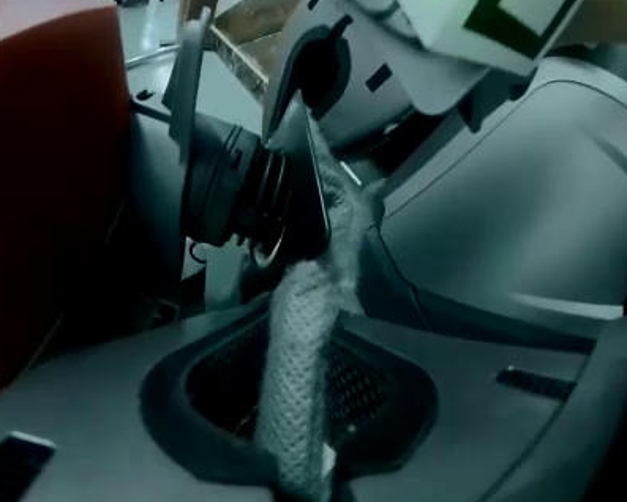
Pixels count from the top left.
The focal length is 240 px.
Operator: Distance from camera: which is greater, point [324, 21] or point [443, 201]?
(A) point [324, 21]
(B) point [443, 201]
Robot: B
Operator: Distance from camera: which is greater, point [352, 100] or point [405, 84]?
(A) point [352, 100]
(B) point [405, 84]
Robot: A
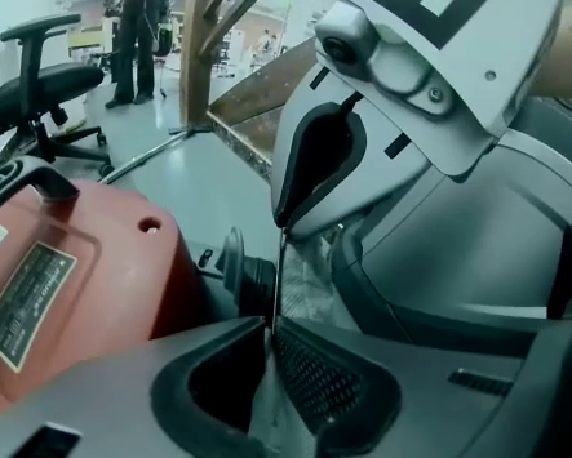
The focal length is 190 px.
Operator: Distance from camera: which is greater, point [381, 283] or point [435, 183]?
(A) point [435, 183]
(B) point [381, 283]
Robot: B
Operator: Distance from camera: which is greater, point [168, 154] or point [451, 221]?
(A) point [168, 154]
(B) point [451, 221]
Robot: A
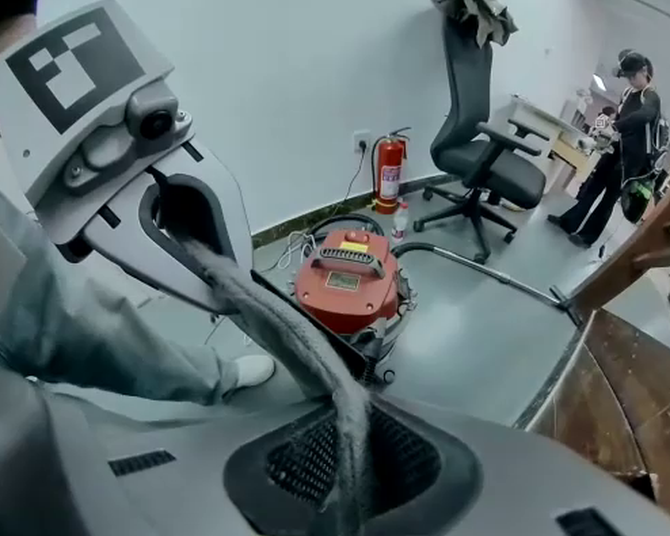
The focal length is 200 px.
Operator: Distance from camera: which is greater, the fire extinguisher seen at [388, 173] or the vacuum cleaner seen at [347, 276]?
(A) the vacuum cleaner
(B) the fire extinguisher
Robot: B
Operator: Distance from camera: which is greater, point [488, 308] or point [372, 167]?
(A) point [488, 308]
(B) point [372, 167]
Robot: B
